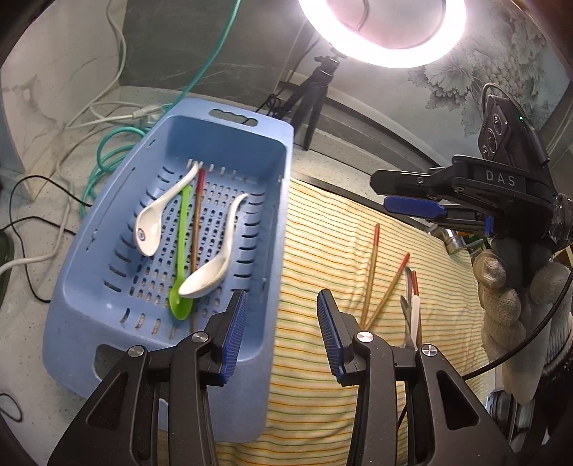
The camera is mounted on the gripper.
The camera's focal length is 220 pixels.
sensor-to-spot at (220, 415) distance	11 centimeters
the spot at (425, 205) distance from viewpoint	17 centimeters
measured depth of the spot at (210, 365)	7 centimeters
